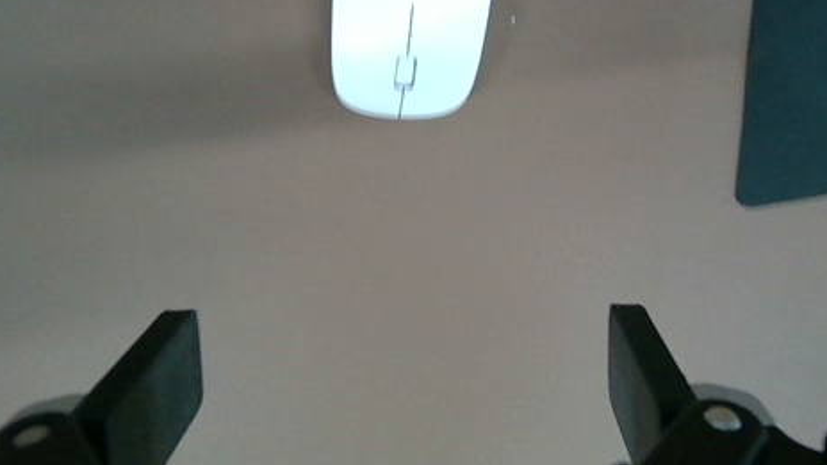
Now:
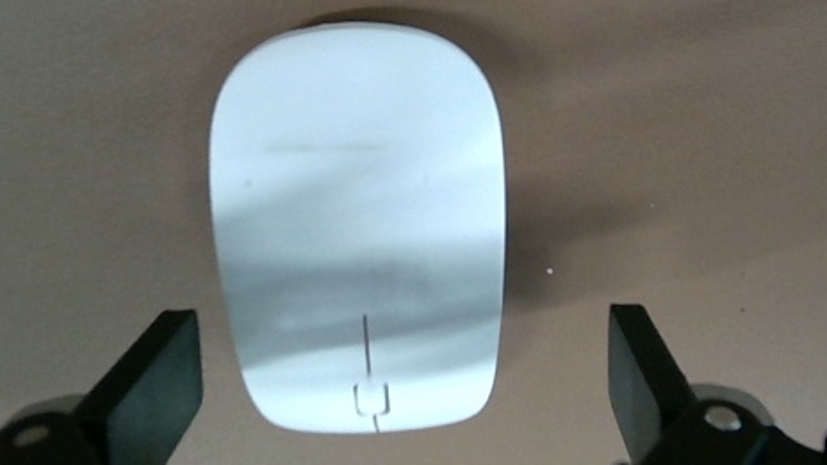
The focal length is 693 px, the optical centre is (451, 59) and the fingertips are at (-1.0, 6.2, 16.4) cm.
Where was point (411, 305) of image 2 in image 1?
out of view
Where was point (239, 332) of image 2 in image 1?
[340, 9]
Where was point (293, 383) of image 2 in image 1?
[360, 54]
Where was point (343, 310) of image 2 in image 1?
out of view
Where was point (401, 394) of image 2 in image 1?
[422, 73]
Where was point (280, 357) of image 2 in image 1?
[361, 29]
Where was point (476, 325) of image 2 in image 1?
[473, 26]
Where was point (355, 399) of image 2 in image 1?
[395, 70]
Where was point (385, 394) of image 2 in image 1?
[414, 67]
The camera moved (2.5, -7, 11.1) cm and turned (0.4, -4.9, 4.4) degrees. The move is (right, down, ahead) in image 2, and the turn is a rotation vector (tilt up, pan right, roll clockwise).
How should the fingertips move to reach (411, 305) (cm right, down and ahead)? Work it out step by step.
Match in image 1: out of view, so can't triangulate
Estimated depth ≈ 14.8 cm
Right of the camera = (x - centre x) * depth / focal length = (411 - 451) * 14.8 / 693 = -0.9 cm
Down from the camera = (y - centre y) * depth / focal length = (305 - 59) * 14.8 / 693 = 5.3 cm
Offset = (right, down, depth) - fingertips = (-0.9, 5.3, 14.8) - (-1.0, 6.2, 16.4) = (0.1, -0.9, -1.6) cm
Between the fingers? maybe
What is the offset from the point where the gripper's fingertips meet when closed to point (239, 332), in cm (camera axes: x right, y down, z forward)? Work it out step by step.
Match in image 1: (340, 9)
Lens distortion: small
With the camera's turn undone = (340, 9) rotated by (-0.4, 4.9, -4.4) degrees = (397, 21)
Parallax in y = 21 - 332 = -311 px
Pixels from centre = 21 - 59 = -38 px
Depth = (focal length * move down - pixels from centre * move ahead) / parallax = (693 * (-7) - (-38) * 11.1) / (-311) = (-4851 - (-421.8)) / (-311) = -4429.2 / (-311) = 14.2 cm
Right of the camera = (x - centre x) * depth / focal length = (239 - 451) * 14.2 / 693 = -4.3 cm
Down from the camera = (y - centre y) * depth / focal length = (332 - 59) * 14.2 / 693 = 5.6 cm
Offset = (right, down, depth) - fingertips = (-4.3, 5.6, 14.2) - (-1.0, 6.2, 16.4) = (-3.3, -0.6, -2.2) cm
Between the fingers? maybe
